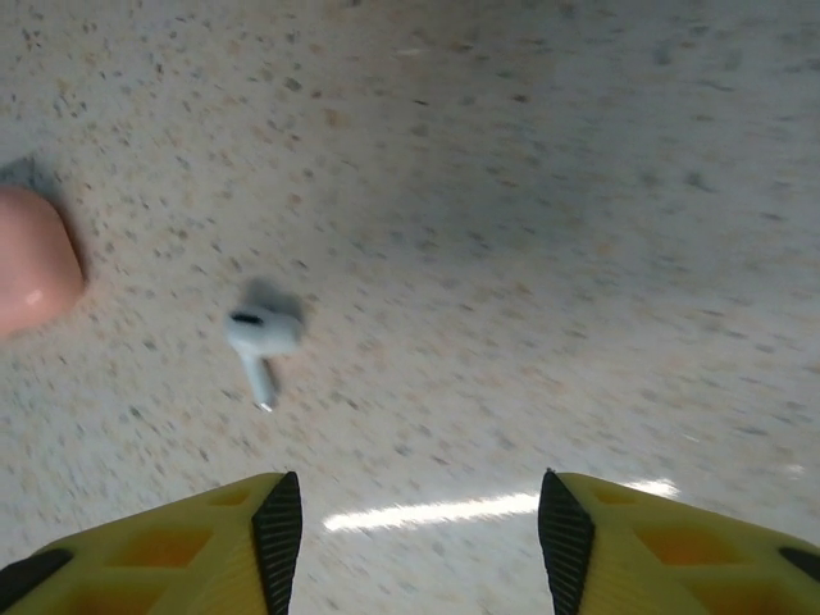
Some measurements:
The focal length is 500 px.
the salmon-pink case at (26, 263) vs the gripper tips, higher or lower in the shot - higher
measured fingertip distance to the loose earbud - 8 centimeters
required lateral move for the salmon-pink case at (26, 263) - left
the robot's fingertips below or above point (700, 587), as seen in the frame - above
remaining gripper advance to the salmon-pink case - 8 centimeters
